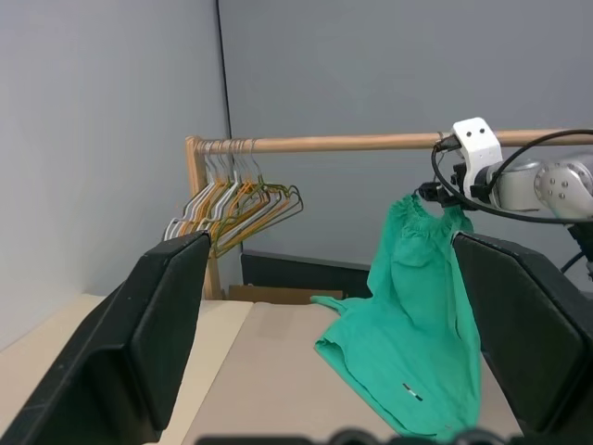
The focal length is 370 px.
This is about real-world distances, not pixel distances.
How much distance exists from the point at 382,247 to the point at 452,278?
5.57 inches

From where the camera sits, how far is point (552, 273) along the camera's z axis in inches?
2.83

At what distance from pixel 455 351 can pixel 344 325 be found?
0.174 metres

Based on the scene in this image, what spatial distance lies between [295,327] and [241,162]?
334 mm

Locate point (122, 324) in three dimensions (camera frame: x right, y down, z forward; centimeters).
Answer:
(-3.0, 1.7, 6.2)

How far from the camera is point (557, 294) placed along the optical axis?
67 mm

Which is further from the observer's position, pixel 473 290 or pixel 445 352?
pixel 445 352

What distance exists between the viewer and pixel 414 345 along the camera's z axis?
56.8 centimetres

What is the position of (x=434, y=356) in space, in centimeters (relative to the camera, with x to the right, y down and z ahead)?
(20.6, 19.7, 54.1)

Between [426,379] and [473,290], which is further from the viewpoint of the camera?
[426,379]

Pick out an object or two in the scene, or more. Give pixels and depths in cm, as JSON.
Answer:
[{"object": "rail", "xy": [352, 143], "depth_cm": 63.3}, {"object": "shorts", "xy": [417, 325], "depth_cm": 60.1}]

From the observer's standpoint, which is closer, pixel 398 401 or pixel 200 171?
pixel 398 401

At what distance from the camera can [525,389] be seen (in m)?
0.073

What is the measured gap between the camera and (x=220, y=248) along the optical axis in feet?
2.195

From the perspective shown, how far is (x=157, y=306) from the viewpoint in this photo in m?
0.068

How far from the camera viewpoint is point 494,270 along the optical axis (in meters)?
0.085

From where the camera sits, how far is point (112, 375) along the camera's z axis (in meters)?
0.061
